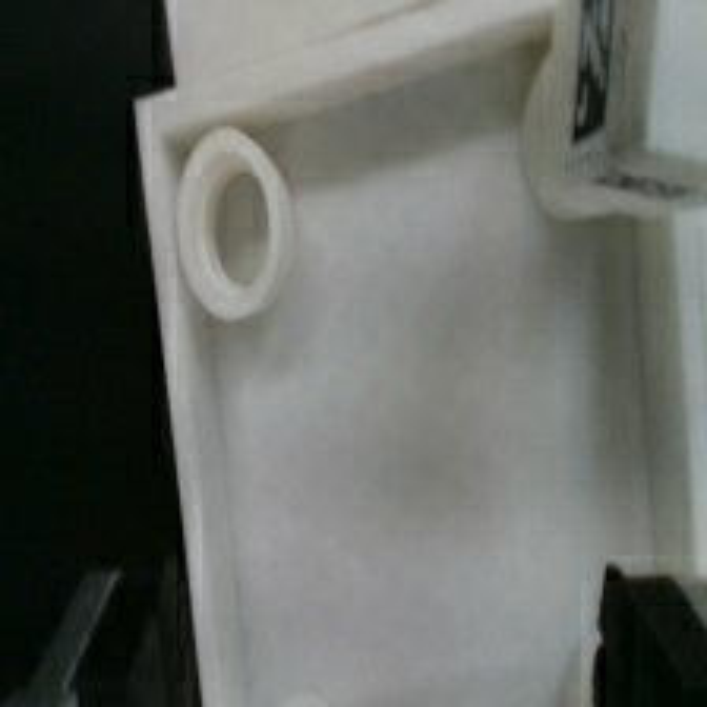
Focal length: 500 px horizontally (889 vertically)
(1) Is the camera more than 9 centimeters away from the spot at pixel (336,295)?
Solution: yes
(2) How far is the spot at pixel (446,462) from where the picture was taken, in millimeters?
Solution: 181 millimeters
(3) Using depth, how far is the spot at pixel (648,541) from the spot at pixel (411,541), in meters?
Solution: 0.083 meters
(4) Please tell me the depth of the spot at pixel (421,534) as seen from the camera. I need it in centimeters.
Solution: 18.3 centimeters
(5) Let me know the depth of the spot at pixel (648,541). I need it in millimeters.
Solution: 177 millimeters
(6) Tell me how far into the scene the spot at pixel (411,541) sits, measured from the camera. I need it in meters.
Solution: 0.183 meters
